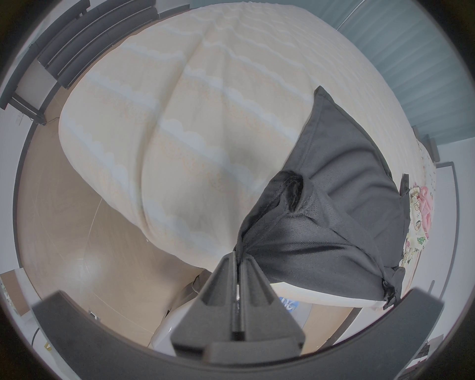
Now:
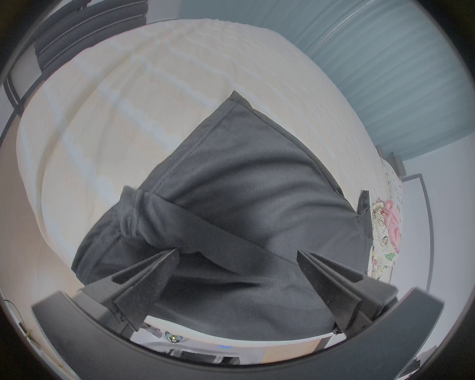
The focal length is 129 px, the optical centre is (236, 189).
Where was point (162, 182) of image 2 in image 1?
[294, 169]
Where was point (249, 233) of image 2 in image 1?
[344, 206]
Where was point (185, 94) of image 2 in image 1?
[283, 87]
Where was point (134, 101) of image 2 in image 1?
[242, 90]
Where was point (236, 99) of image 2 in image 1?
[323, 94]
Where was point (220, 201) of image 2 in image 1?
[330, 183]
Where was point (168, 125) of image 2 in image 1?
[283, 118]
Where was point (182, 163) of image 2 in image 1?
[305, 153]
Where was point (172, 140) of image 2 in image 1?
[290, 132]
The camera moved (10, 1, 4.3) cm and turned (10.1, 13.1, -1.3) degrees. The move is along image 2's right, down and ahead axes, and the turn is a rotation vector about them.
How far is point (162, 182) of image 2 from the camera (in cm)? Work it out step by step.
In image 1: (294, 169)
Lens distortion: too large to triangulate
Depth ≈ 10.6 cm
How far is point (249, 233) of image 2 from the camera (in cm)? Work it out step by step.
In image 1: (344, 206)
Lens distortion: too large to triangulate
Depth ≈ 12.5 cm
